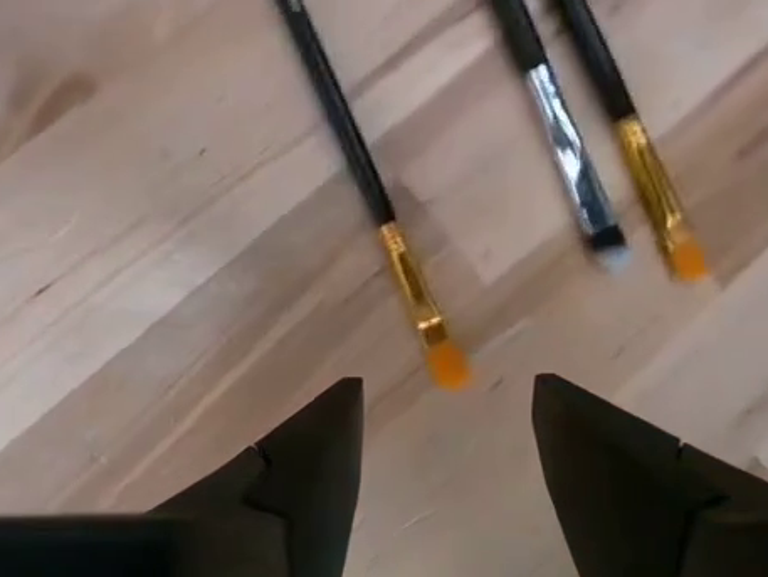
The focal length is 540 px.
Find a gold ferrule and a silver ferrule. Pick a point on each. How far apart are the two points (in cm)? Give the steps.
Gold ferrule: pixel (426, 317), depth: about 13.0 cm
Silver ferrule: pixel (594, 211), depth: about 13.7 cm
Difference in the image plane: about 5.0 cm
Depth difference = 13.7 - 13.0 = 0.7 cm
Distance = sqrt(difference in the image plane^2 + depth difference^2) = sqrt(5.0^2 + 0.7^2) = 5.0 cm
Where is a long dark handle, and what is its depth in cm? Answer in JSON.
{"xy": [311, 49], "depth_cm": 12.0}
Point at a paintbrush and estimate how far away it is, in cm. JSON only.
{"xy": [449, 367], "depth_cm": 13.3}
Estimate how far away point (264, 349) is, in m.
0.12
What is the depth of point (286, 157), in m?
0.12
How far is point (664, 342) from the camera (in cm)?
14.5
